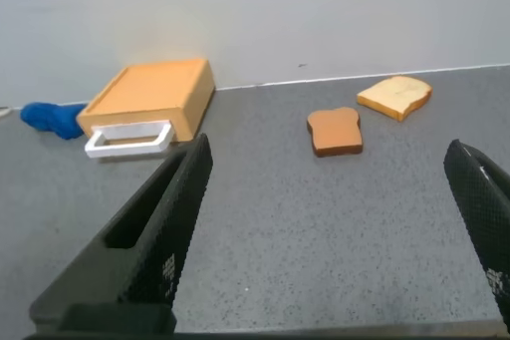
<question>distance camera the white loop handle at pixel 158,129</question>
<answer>0.589 meters.</answer>
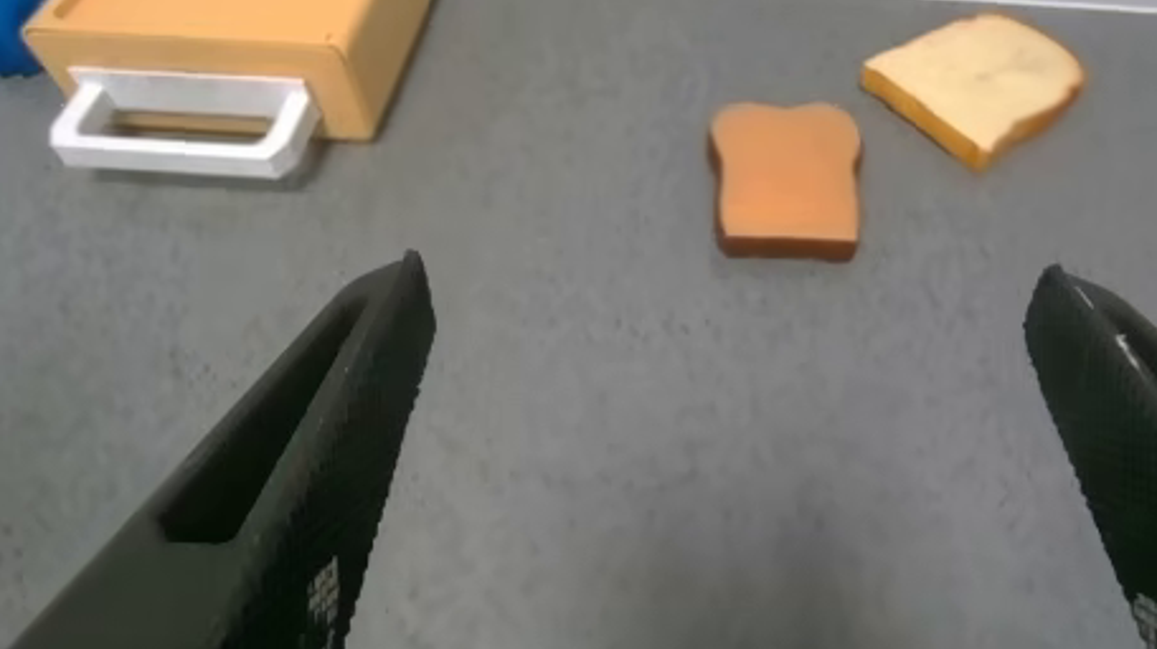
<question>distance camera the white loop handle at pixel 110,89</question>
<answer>0.508 meters.</answer>
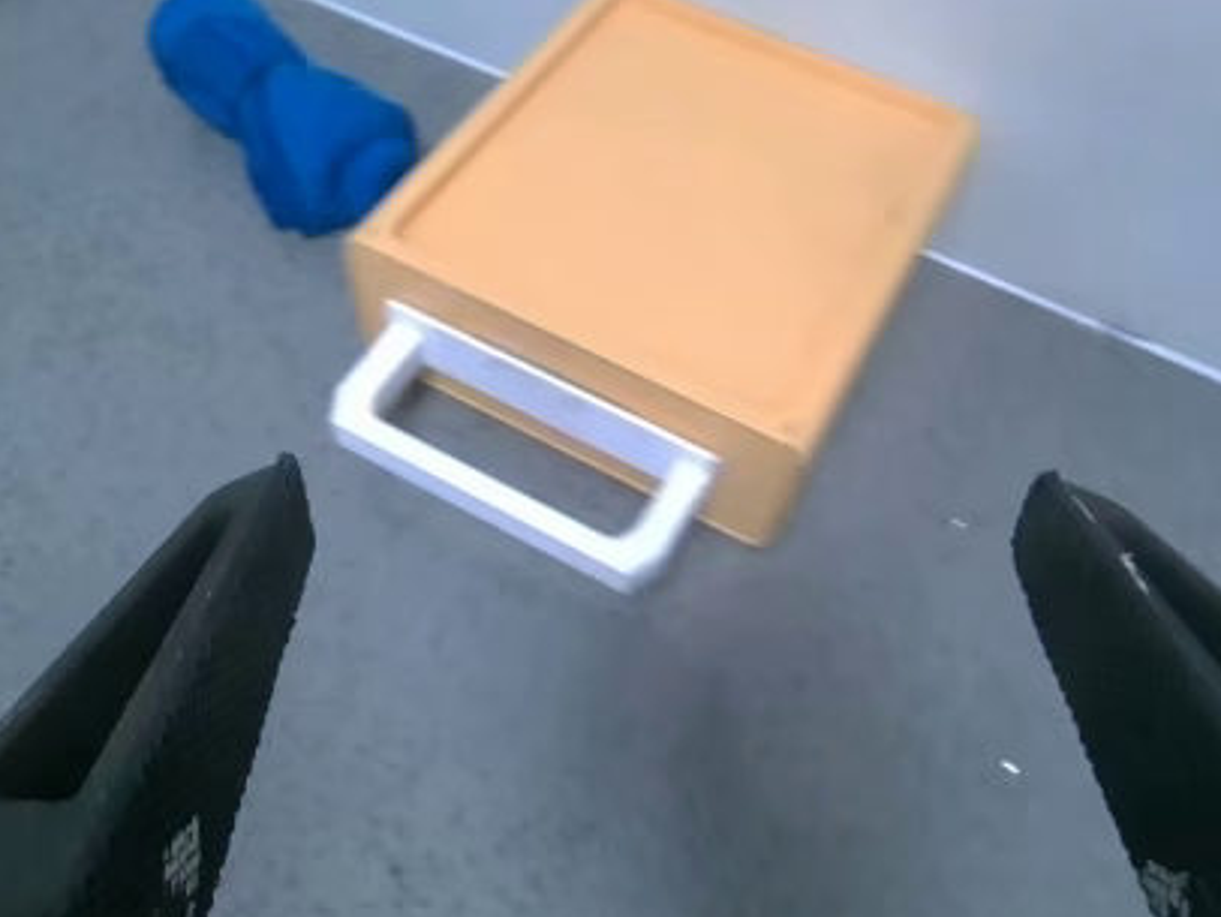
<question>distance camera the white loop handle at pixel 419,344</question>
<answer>0.400 meters.</answer>
